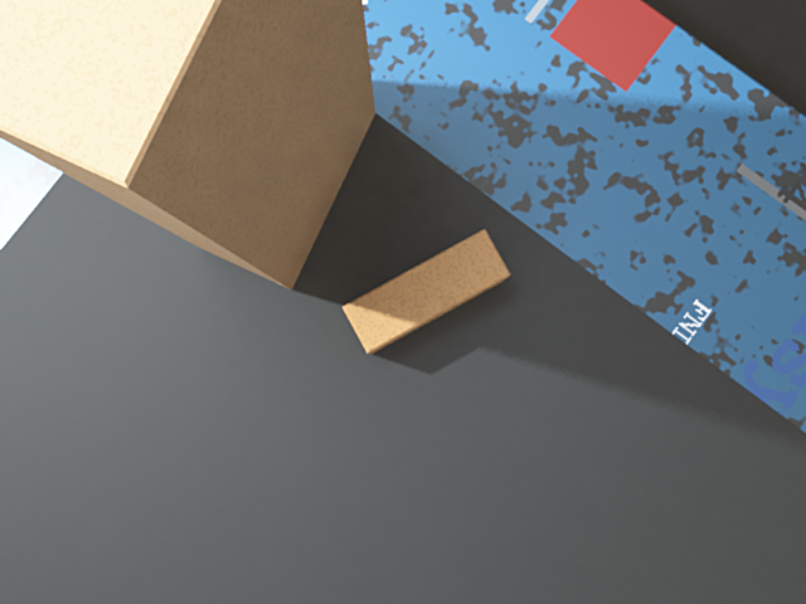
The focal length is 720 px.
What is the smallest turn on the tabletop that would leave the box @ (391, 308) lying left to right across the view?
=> 29 deg
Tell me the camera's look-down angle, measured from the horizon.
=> 85 deg
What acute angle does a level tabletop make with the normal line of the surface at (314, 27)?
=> 0 deg
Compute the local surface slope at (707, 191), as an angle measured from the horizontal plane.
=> 0 deg
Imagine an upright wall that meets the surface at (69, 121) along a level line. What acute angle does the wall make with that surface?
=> 90 deg
